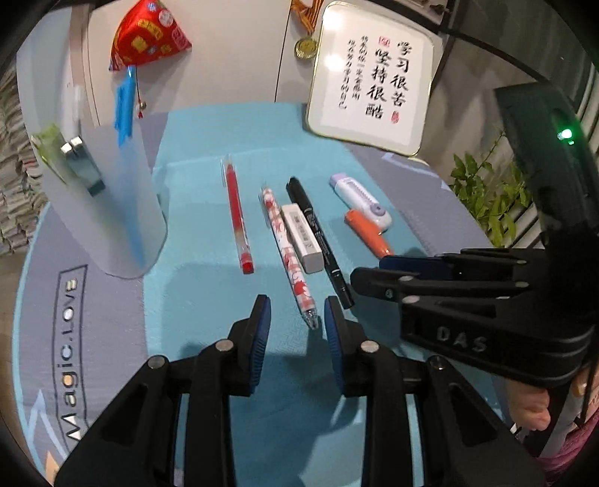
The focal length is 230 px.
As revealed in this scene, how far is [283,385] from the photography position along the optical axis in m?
0.119

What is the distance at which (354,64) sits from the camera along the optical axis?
254 millimetres

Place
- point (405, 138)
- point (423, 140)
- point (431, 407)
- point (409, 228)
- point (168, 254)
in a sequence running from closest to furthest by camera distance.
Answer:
1. point (431, 407)
2. point (168, 254)
3. point (409, 228)
4. point (405, 138)
5. point (423, 140)

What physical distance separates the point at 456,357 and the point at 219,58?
645mm

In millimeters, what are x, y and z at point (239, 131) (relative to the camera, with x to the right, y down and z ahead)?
(-85, -157, 284)

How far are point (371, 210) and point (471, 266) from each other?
0.108 m

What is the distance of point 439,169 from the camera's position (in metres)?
0.743

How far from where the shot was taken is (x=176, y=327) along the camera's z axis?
127 mm

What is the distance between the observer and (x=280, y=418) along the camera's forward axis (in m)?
0.105

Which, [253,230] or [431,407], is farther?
[253,230]

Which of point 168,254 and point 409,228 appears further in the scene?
point 409,228

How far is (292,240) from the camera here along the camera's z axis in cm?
18.1

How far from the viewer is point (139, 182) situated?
0.118 meters

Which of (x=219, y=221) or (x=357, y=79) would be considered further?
(x=357, y=79)

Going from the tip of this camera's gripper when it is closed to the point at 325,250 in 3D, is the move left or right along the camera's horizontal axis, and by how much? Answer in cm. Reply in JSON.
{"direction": "right", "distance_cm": 1.9}

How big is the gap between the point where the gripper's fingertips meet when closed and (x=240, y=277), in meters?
0.052

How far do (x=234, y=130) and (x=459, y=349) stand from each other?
13.10 inches

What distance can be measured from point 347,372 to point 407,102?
37.5 centimetres

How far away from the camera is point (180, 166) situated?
0.221 m

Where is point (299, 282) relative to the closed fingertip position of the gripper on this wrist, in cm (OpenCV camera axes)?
(-0.1, -0.9, 2.5)

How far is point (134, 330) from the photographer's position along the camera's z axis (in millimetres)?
117

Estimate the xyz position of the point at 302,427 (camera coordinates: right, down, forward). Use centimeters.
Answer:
(0.1, 10.8, 10.3)

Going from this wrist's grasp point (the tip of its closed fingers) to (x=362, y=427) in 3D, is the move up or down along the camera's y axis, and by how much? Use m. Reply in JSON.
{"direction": "down", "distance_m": 0.080}

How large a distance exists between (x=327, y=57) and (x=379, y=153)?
0.546 feet

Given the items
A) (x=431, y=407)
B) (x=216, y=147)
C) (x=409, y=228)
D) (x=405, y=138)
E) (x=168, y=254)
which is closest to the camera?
(x=431, y=407)

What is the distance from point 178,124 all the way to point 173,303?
0.289m

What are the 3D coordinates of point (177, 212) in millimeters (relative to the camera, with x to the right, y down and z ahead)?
(-110, -29, 183)
